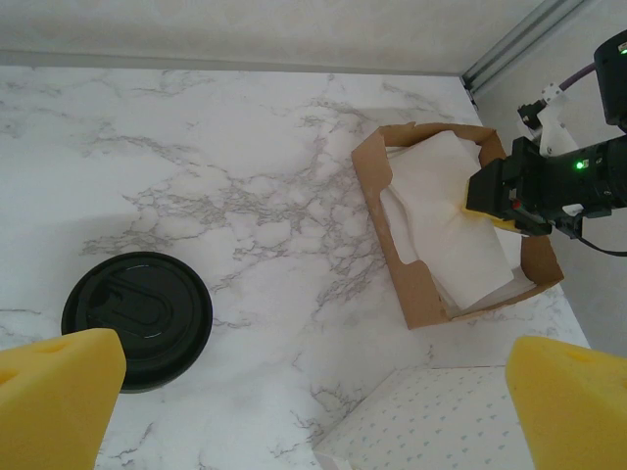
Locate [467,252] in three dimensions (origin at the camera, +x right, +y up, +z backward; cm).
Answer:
(16.5, -2.0, -40.6)

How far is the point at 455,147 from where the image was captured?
0.453 m

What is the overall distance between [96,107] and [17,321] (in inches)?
7.32

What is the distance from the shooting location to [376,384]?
358 millimetres

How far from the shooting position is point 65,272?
0.279 meters

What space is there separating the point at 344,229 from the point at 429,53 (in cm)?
32.9

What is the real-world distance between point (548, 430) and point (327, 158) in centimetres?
37.1

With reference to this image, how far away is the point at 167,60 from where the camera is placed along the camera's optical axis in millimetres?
379

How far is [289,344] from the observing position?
33.4 centimetres

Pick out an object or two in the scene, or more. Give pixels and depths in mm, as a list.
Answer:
- napkins [453, 219]: 416 mm
- brown cardboard box [389, 246]: 403 mm

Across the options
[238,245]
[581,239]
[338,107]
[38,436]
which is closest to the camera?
[38,436]

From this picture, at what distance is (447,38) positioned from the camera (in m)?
0.534

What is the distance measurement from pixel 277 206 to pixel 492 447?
0.260 metres

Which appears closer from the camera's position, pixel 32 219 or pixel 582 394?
pixel 582 394

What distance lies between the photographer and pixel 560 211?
1.083 ft

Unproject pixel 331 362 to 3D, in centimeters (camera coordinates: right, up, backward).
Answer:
(1.8, -11.7, -34.6)

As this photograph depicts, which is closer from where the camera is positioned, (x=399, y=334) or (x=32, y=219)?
(x=32, y=219)

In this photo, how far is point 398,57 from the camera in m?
0.538
